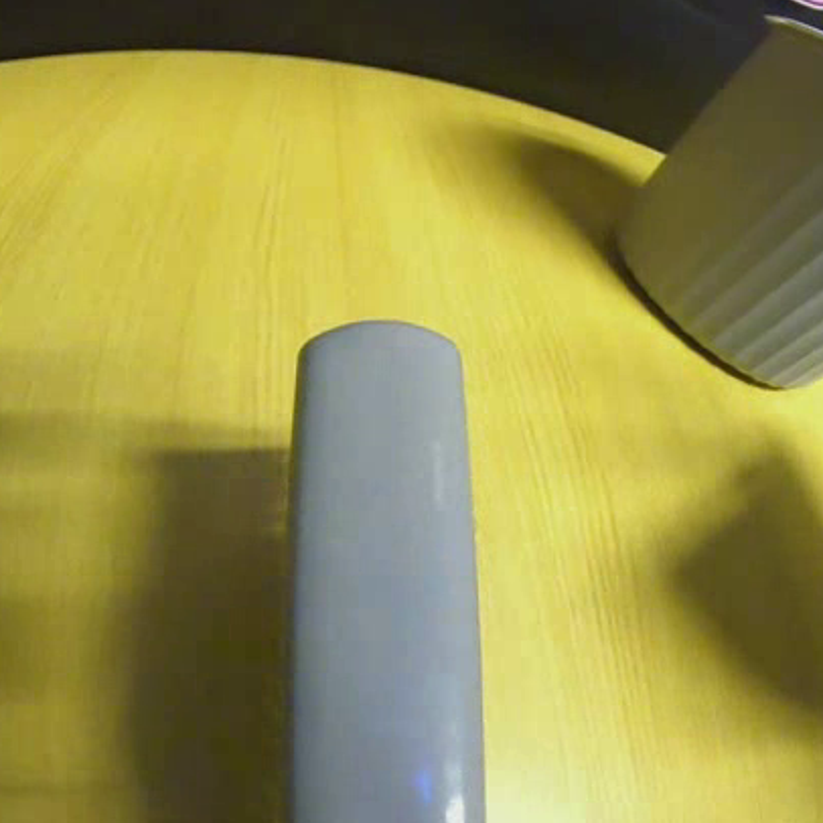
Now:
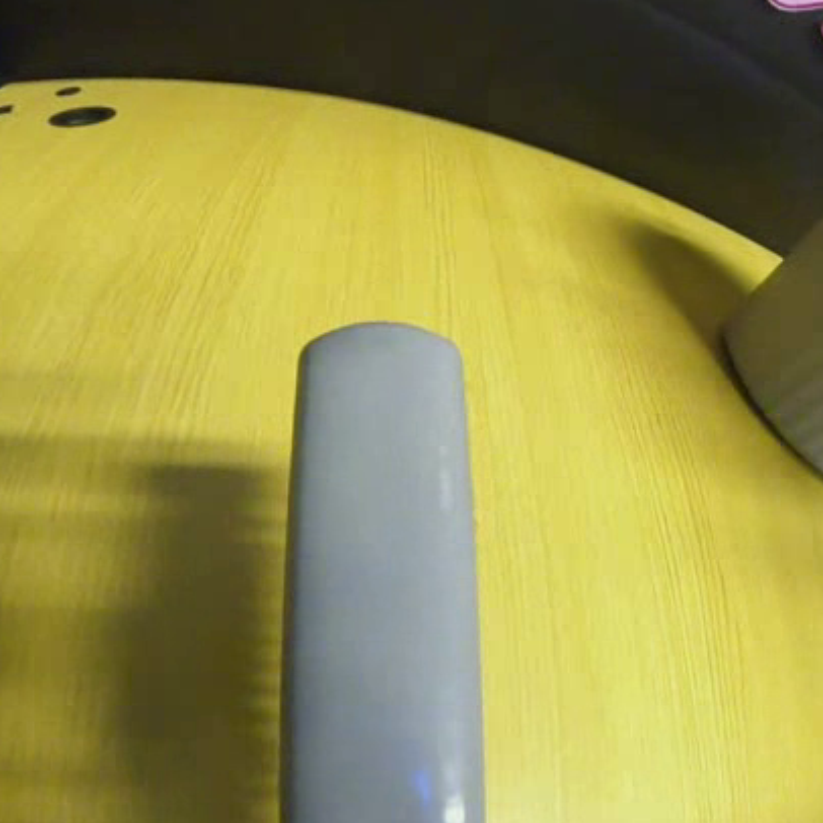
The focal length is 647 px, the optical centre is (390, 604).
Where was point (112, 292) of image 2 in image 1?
out of view
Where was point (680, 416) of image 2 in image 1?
[565, 324]
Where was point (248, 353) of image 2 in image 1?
[58, 310]
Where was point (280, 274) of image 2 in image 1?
[102, 226]
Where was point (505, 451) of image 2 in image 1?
hidden
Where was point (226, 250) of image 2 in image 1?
[48, 212]
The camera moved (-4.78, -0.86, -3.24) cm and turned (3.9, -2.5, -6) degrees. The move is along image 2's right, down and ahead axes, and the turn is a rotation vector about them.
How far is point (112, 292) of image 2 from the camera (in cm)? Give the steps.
In image 1: out of view, so can't triangulate
Depth by eye: about 25.1 cm
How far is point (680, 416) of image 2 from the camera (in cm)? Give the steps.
In image 1: (565, 324)
Lens distortion: too large to triangulate
Depth by eye: about 32.9 cm
